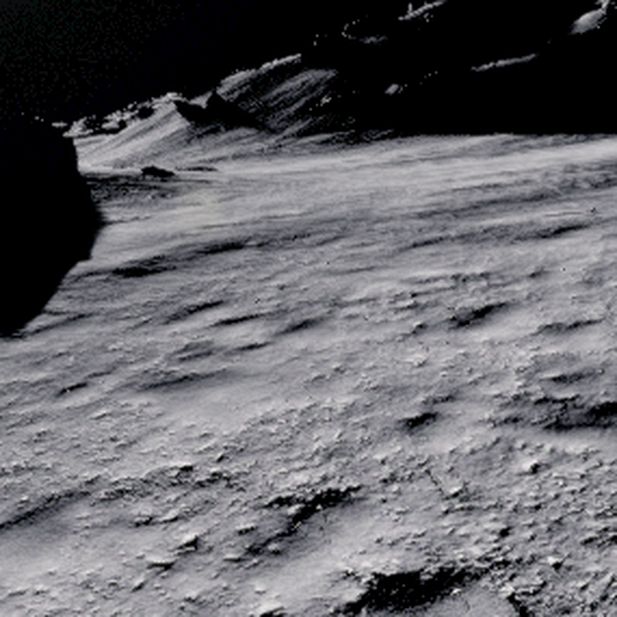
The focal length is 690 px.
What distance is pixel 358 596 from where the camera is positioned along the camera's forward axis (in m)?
3.67

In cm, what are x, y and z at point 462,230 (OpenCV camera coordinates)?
(268, -134, 1237)

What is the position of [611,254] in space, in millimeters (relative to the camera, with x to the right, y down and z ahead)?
(4011, -697, 9400)

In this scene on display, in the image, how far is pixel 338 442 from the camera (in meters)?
5.41

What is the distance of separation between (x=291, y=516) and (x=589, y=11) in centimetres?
6374

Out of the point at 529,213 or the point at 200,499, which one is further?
the point at 529,213

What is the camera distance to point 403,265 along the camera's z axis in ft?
34.4

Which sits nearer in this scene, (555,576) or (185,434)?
(555,576)

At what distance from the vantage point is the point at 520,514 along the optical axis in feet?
13.7

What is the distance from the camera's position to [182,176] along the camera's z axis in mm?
29396

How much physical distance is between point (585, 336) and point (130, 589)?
4.79 m

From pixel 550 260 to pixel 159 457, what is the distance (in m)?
6.23

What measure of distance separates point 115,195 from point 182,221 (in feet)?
24.4

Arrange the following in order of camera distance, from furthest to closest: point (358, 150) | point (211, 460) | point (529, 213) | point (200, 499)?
point (358, 150), point (529, 213), point (211, 460), point (200, 499)

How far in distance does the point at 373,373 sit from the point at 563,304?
8.17ft

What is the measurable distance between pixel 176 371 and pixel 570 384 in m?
4.06

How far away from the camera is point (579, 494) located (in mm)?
4266

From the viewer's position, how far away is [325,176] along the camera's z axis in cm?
2767

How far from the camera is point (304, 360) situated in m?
7.26

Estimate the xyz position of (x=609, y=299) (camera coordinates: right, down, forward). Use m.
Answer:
(3.23, -0.08, 7.59)

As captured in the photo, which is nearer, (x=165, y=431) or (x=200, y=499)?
(x=200, y=499)

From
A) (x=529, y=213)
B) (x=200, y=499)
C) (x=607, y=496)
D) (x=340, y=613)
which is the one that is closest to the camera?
(x=340, y=613)

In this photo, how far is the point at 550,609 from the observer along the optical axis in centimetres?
338
